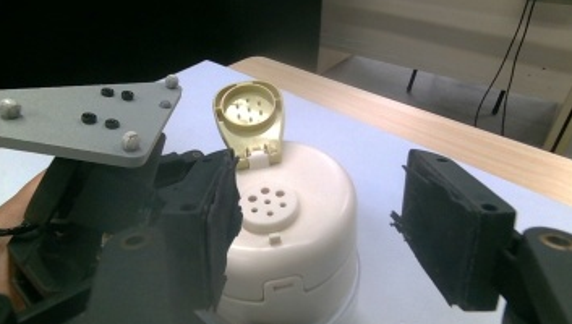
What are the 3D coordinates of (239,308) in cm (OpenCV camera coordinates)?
(-1.8, 5.6, 13.6)

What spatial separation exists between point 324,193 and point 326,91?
0.367m

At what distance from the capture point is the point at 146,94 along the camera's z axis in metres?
0.139

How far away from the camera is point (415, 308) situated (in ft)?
0.733

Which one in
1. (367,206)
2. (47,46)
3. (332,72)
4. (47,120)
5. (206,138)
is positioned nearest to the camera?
(47,120)

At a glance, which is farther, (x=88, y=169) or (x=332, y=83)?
(x=332, y=83)

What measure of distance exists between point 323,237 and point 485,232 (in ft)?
0.246

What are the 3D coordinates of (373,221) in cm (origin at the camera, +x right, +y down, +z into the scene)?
(7.0, 4.7, 28.2)

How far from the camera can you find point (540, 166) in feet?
1.162

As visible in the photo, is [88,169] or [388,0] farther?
[388,0]

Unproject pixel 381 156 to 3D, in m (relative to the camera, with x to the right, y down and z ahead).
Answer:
(0.094, -0.006, 0.344)

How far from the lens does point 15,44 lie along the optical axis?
0.623m

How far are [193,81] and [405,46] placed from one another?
3.896 feet

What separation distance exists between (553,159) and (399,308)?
266mm

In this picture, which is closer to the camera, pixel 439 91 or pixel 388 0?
pixel 388 0

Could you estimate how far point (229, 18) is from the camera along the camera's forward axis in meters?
1.001

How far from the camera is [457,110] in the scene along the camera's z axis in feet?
5.379

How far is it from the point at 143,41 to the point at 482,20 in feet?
3.669

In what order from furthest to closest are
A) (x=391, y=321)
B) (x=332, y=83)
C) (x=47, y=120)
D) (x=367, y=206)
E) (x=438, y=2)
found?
1. (x=438, y=2)
2. (x=332, y=83)
3. (x=367, y=206)
4. (x=391, y=321)
5. (x=47, y=120)

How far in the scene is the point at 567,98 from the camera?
119.5 cm

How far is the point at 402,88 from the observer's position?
72.59 inches

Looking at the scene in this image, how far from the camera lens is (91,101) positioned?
12.3 centimetres

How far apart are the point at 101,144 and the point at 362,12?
5.094 feet
